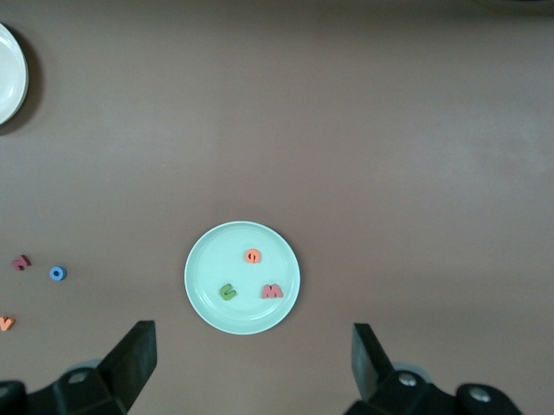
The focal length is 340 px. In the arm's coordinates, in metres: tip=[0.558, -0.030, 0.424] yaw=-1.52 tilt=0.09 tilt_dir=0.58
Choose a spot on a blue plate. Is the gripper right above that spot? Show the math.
Blue plate: pixel (228, 285)
Where the gripper would land: (281, 232)
Offset right in the picture ≈ -0.095 m
Offset up in the picture ≈ -0.093 m
Picture right, in the arm's axes = (cos(yaw), sin(yaw)) = (cos(-1.52), sin(-1.52)) = (0.051, -0.999)
Picture up, in the arm's axes = (-sin(yaw), cos(yaw)) = (0.999, 0.051)
Move = offset right * picture right + offset up * picture up = -0.095 * (0.051, -0.999) + (-0.093) * (0.999, 0.051) = (-0.098, 0.090) m
New position = tip + move = (0.558, -0.030) + (-0.098, 0.090) = (0.460, 0.060) m
Length of the move = sqrt((-0.098)^2 + 0.090^2) = 0.133 m
Lined up (within 0.02 m)? 0.133 >= 0.02, so no
